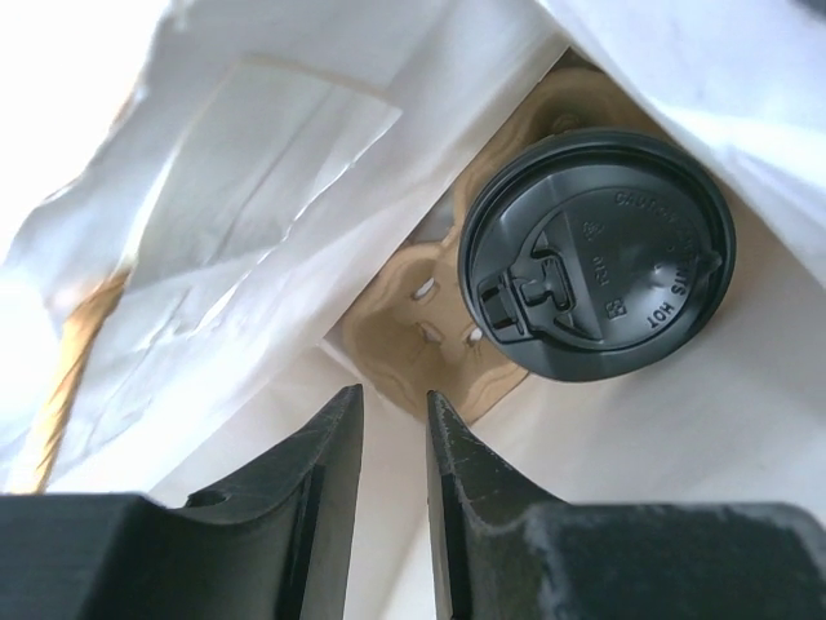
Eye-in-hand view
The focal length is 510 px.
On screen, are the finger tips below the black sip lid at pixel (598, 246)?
Yes
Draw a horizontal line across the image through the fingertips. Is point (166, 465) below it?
Yes
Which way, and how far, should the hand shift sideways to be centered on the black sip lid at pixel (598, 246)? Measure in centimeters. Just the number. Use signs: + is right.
6.5
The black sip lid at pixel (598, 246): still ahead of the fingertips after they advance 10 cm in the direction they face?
No
